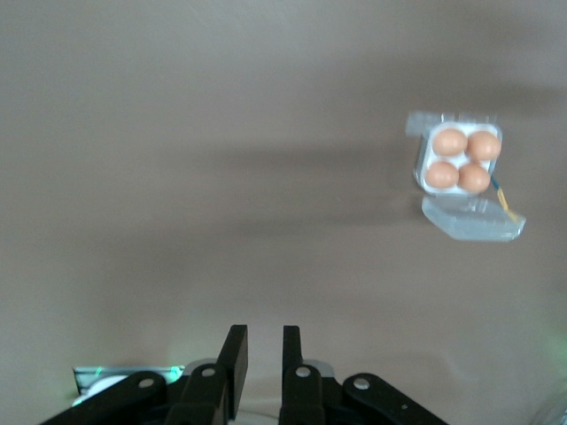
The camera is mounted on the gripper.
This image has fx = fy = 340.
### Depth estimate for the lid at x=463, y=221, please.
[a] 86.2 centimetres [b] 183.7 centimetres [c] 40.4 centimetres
c

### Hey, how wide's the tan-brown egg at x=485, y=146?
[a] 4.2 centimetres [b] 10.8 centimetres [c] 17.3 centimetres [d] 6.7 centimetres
a

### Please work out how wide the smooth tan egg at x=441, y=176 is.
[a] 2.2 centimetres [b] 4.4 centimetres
b

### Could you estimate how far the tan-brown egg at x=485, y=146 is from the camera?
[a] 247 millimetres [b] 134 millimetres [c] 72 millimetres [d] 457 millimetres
d

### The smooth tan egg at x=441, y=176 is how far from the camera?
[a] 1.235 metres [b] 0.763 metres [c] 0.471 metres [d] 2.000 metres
c

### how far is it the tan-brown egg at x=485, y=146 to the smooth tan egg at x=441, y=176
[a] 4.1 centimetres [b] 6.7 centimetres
b

